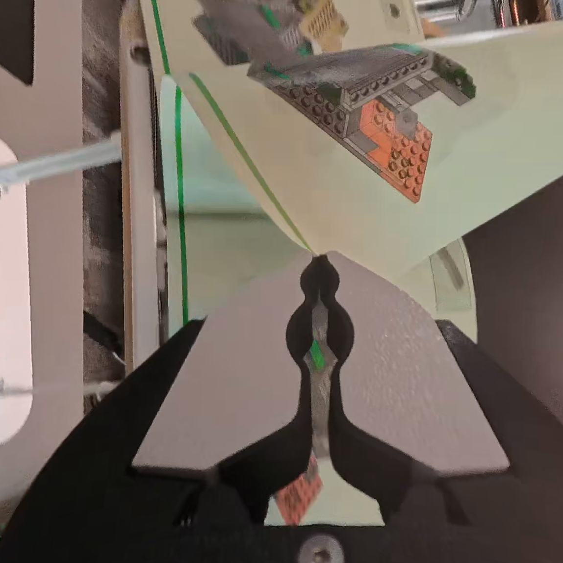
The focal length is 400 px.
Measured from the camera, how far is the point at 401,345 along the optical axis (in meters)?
0.09

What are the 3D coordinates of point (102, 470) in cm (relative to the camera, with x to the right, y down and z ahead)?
(-2.8, 3.0, 6.7)

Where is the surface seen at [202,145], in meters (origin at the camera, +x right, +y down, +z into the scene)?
(-0.036, -0.064, 0.191)

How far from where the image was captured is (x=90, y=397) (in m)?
0.73

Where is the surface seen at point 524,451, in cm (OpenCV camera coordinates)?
(4.1, 2.9, 6.2)

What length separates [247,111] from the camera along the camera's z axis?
149mm

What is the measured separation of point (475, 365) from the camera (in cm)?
7.9

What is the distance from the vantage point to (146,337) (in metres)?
0.19

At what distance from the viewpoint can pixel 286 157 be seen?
0.481ft

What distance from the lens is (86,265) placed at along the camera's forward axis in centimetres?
152.5

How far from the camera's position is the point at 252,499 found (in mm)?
73

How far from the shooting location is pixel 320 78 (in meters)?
0.16
